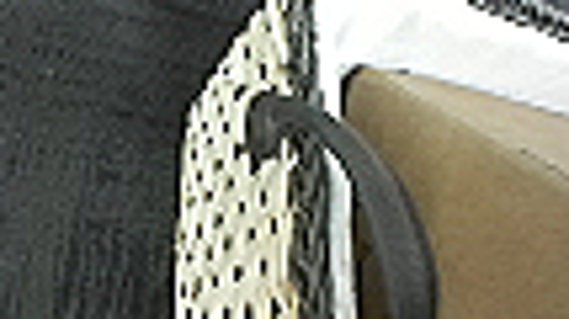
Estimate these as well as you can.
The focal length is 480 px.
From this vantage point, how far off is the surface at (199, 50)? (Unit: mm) Around 530 millimetres.
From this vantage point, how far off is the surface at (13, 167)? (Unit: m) Around 0.455 metres.
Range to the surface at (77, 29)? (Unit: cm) Around 48.1 centimetres.
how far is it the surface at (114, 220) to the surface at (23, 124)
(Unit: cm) Around 12.3 centimetres.
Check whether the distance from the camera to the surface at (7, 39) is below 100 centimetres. Yes.
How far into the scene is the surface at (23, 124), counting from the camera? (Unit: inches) Around 18.1 inches.
